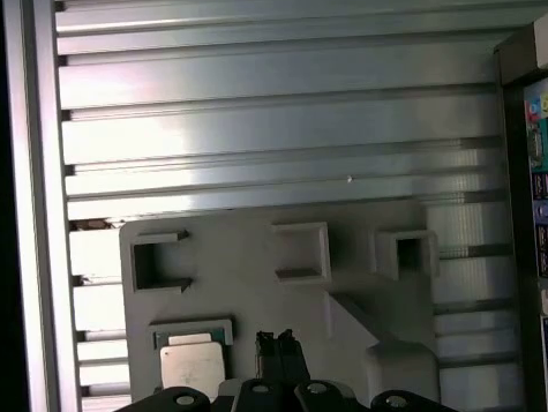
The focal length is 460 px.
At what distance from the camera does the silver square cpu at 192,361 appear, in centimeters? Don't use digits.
Thirty centimetres

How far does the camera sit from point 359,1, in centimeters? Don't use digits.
Thirty-three centimetres

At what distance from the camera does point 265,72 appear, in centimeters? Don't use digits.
Thirty-three centimetres

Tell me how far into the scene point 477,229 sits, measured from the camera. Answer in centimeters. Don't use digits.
Thirty-four centimetres

